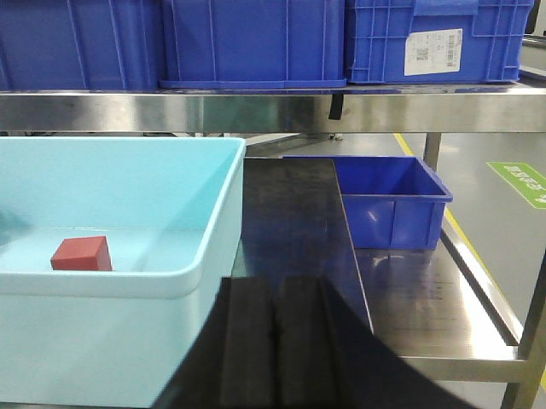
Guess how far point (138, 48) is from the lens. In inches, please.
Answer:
~27.1 inches.
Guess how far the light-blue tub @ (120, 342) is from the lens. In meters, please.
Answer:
~0.227 meters.
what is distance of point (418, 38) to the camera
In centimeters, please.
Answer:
~76.7 centimeters.
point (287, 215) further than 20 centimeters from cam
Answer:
Yes.
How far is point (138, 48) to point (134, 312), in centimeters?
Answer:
~57.3 centimeters.
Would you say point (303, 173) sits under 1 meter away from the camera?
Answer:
Yes.
